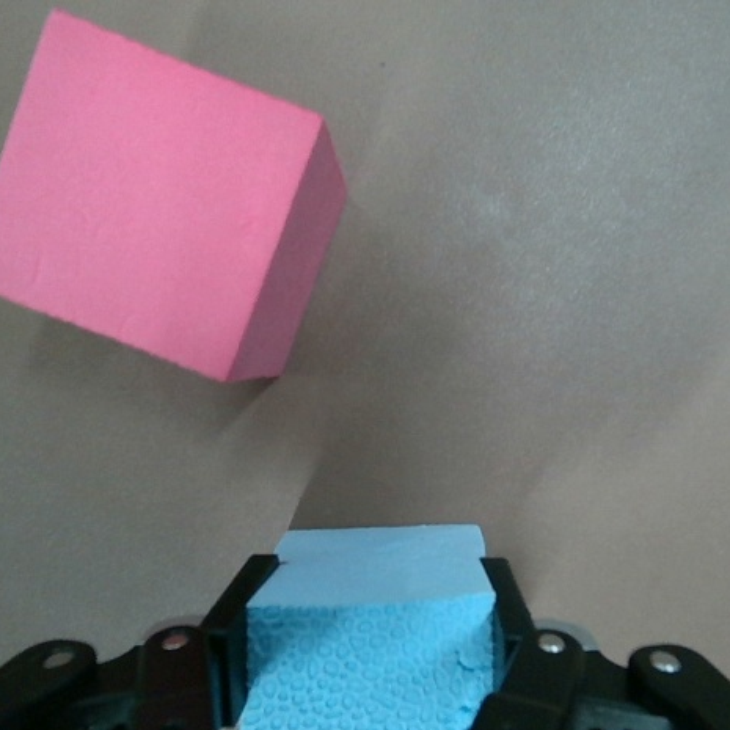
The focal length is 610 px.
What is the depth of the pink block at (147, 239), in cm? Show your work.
True size ~ 5.8 cm
Edge pixels: (110, 337), (211, 74)
Size in the image = sqrt((211 - 110)**2 + (337 - 74)**2) = 282 px
Distance = focal length * true size / size in the image = 610 * 5.8 / 282 = 12.5 cm
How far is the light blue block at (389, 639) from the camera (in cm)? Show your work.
True size ~ 5.2 cm
Edge pixels: (248, 639), (492, 639)
Size in the image = 492 - 248 = 244 px
Distance = focal length * true size / size in the image = 610 * 5.2 / 244 = 13.0 cm
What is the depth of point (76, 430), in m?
0.187
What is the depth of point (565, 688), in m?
0.100
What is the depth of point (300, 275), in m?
0.161
